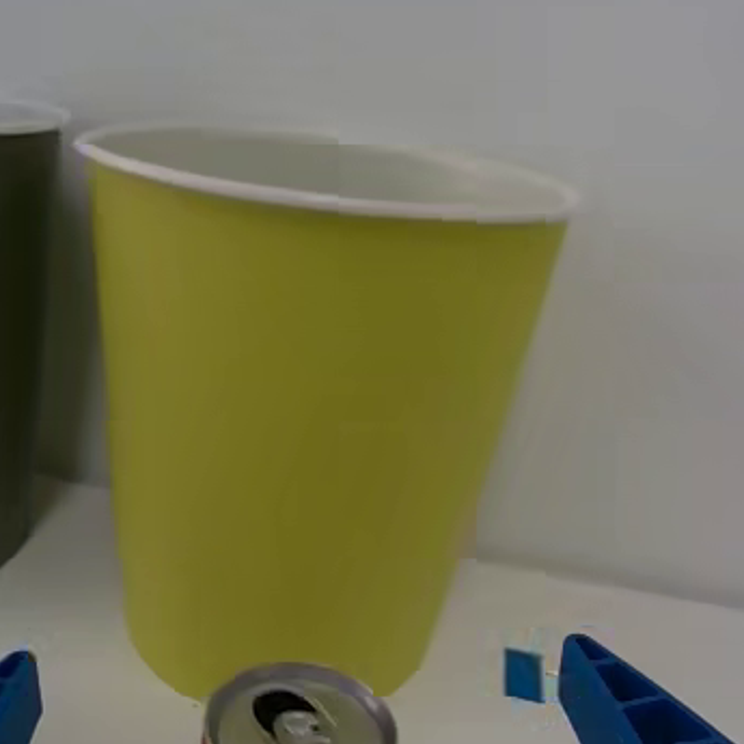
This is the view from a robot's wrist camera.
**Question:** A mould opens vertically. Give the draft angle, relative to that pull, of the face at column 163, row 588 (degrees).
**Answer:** 4°

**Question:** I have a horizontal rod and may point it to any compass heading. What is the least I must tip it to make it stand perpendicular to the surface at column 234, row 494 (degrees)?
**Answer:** 4°

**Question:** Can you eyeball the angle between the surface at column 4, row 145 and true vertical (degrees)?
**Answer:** 11°

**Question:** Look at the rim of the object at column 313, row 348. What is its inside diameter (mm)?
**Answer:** 174 mm

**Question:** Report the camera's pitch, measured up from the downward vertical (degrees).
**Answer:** 70°

